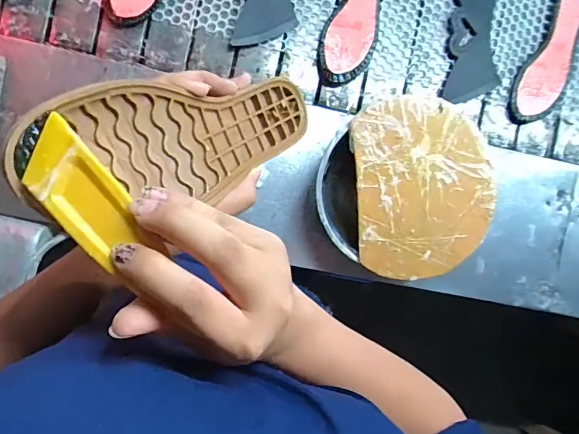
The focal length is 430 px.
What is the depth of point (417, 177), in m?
0.575
